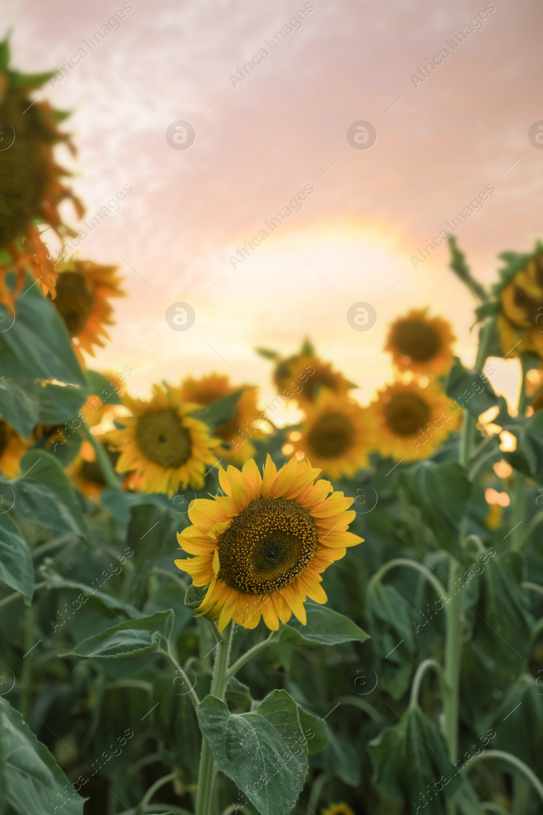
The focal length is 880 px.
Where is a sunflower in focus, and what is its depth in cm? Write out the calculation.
Position in the image: (264, 543)
Endpoints: (198, 610), (328, 481)
Span in pixels = √((328 - 198)² + (610 - 481)²) = 183 px
True span ≈ 15.2 cm
Depth = focal length · true span / span in pixels = 880 · 15.2 / 183 = 73.1 cm
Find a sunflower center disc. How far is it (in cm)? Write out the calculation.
Position in the image: (267, 546)
Endpoints: (227, 583), (307, 509)
Span in pixels = √((307 - 227)² + (583 - 509)²) = 109 px
True span ≈ 9.0 cm
Depth = focal length · true span / span in pixels = 880 · 9.0 / 109 = 72.7 cm
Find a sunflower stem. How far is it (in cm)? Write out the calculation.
Position in the image: (103, 459)
Endpoints: (83, 424), (117, 489)
Span in pixels = √((117 - 83)² + (489 - 424)²) = 73 px
True span ≈ 10.2 cm
Depth = focal length · true span / span in pixels = 880 · 10.2 / 73 = 123.0 cm
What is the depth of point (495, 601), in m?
1.083
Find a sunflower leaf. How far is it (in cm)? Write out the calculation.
Position in the image: (128, 638)
Endpoints: (70, 655), (172, 624)
Span in pixels = √((172 - 70)² + (655 - 624)²) = 107 px
True span ≈ 9.3 cm
Depth = focal length · true span / span in pixels = 880 · 9.3 / 107 = 76.5 cm
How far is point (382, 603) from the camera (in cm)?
113.5
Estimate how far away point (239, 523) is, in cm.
72.2
